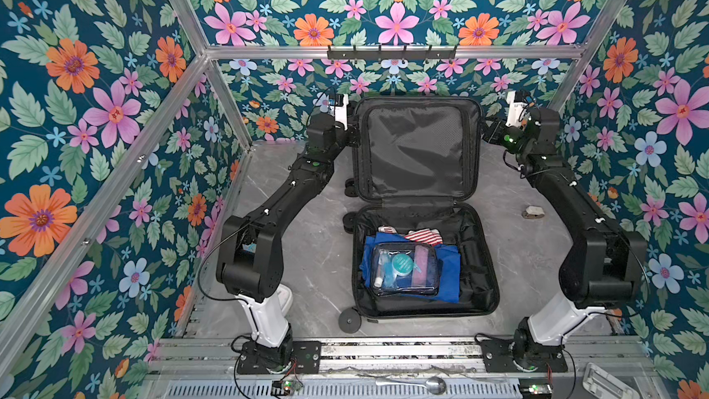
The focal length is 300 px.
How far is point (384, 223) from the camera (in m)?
0.96
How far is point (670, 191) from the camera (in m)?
0.70
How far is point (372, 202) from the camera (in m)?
0.93
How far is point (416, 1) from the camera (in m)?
0.84
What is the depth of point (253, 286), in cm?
48.7
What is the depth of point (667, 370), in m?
0.71
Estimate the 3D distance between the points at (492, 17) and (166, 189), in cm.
104.5
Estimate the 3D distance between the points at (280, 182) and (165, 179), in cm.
37.3
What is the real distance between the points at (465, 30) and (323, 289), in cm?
87.4
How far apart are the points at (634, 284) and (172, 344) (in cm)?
102.3
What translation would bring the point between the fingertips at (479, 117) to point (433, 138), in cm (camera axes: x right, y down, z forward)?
-12.1, 5.4, 4.9
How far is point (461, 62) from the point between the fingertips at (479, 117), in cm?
25.4
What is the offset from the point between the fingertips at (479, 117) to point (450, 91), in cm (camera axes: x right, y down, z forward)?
-2.3, -13.7, 23.5
